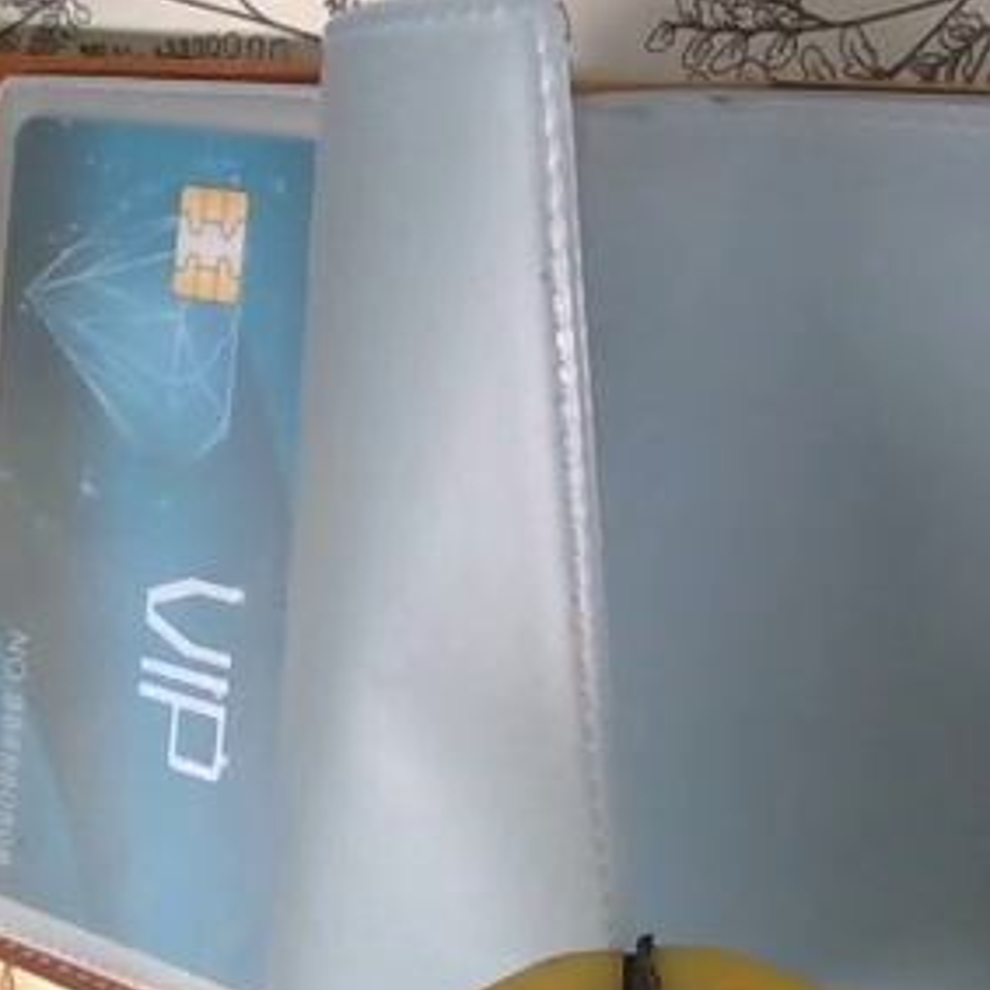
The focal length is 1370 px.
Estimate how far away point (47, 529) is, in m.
0.146
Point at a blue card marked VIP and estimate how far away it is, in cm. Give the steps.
Position in the image: (131, 536)
Edge pixels: (105, 944), (155, 123)
Apparent size = √((155 − 105)² + (944 − 123)²) = 823 px
Physical size ≈ 8.6 cm
Distance = focal length × physical size / apparent size = 1370 × 8.6 / 823 = 14.3 cm
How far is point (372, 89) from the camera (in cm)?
10.2
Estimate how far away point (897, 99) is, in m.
0.106
